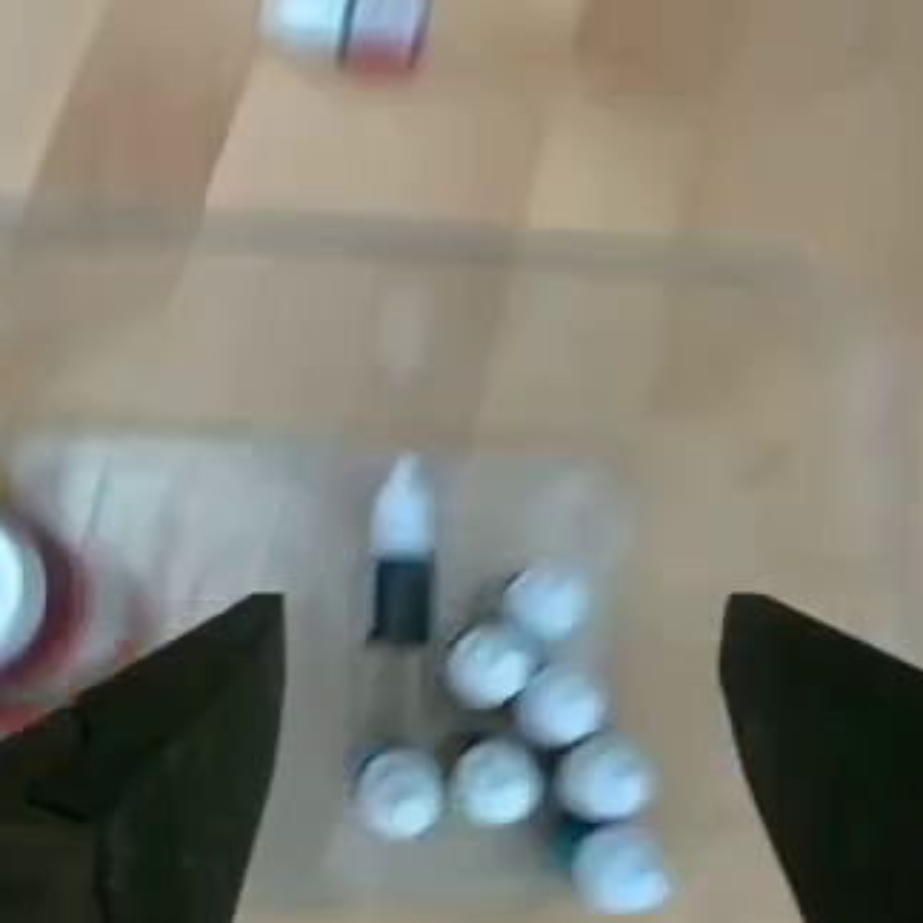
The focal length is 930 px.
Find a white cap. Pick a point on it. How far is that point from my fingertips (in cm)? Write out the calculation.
Where the fingertips would meet: pixel (482, 639), depth ≈ 11.0 cm
White cap: pixel (601, 778), depth ≈ 21.4 cm
Ahead = object depth − fingertip depth = 21.4 − 11.0 = 10.4 cm
Right of the fingertips ≈ 3.7 cm
Down from the fingertips ≈ 5.1 cm
Total distance = √(ahead² + right² + down²) = √(10.4² + 3.7² + 5.1²) = 12.2 cm
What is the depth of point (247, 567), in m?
0.255
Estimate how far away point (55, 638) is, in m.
0.166
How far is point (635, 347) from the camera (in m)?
0.285
